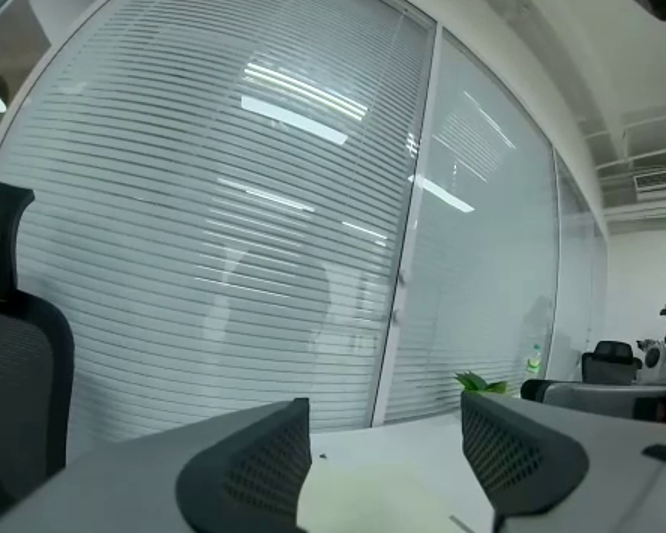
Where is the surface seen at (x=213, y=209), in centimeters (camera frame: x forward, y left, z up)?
(42.7, 23.3, 11.0)

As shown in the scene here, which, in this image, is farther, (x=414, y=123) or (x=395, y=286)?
(x=414, y=123)

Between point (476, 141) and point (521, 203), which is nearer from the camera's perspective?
point (476, 141)

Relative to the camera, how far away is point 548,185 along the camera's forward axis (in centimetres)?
87.0

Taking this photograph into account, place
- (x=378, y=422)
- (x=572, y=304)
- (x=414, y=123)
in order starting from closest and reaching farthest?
(x=378, y=422) → (x=414, y=123) → (x=572, y=304)

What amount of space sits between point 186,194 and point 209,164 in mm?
73

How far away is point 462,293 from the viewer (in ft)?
1.943

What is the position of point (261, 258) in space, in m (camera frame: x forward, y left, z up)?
(0.454, 0.142, 0.015)

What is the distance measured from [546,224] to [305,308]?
122.4 cm

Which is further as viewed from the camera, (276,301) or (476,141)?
(476,141)

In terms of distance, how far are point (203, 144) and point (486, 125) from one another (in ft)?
3.202

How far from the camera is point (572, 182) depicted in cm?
104.7

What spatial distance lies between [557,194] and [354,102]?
130.1 cm

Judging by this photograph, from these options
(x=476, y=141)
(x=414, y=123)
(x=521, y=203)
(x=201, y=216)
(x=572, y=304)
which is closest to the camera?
(x=201, y=216)

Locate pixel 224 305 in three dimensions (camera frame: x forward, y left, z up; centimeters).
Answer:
(42.5, 21.0, -7.2)

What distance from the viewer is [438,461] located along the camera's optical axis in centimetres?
32.6

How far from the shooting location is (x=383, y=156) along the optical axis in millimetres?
553

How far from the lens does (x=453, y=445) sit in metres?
0.377

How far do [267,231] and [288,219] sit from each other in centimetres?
5.0

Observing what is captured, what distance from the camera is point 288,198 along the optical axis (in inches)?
18.74

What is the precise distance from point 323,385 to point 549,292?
1.152m

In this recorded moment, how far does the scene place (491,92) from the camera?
75.0 cm

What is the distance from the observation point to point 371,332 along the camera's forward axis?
0.516 meters
